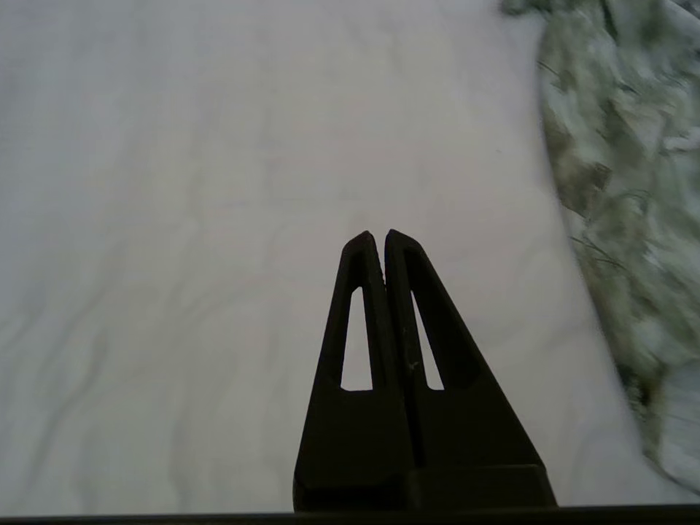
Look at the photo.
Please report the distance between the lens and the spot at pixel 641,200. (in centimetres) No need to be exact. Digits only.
36
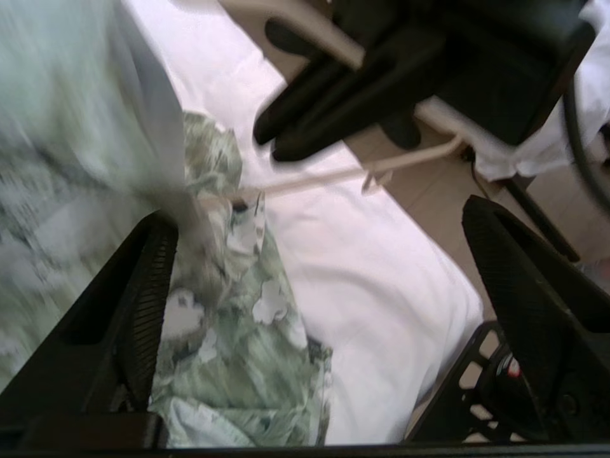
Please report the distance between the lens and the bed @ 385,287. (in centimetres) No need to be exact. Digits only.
53
